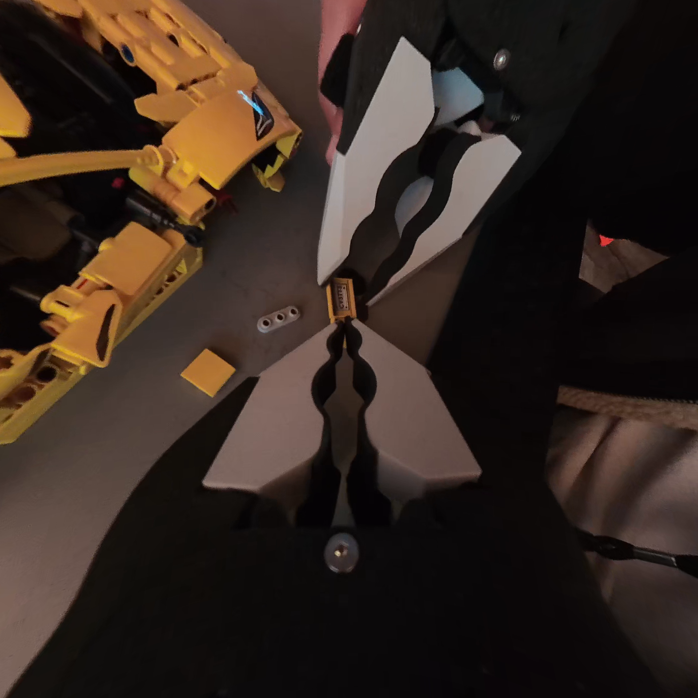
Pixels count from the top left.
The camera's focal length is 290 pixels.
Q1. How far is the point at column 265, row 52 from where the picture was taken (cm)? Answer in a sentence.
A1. The point at column 265, row 52 lies at roughly 19 cm from the camera.

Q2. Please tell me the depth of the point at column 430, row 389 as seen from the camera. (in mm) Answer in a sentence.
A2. The point at column 430, row 389 is at a depth of 91 mm.

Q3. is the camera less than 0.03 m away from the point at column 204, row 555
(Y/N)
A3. N

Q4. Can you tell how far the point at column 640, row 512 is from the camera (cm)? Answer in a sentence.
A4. The camera sees the point at column 640, row 512 at a depth of 17 cm.

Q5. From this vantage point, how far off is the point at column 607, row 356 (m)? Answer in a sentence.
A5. The point at column 607, row 356 is at a depth of 0.20 m.

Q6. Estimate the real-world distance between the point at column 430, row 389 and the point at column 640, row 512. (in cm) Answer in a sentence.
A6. The segment joining the point at column 430, row 389 and the point at column 640, row 512 has a length of 19 cm.

